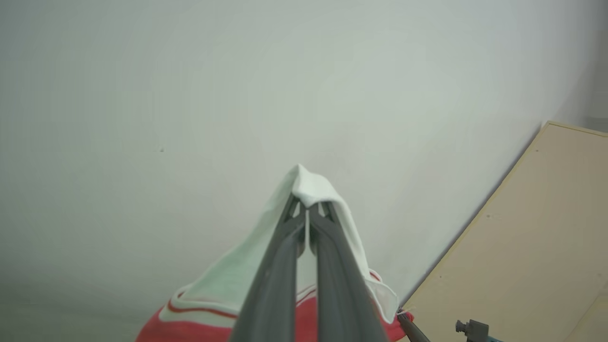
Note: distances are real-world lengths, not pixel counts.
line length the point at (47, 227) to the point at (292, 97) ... 528 millimeters
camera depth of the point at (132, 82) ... 409 millimeters
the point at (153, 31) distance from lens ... 397 millimeters
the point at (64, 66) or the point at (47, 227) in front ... The point at (64, 66)
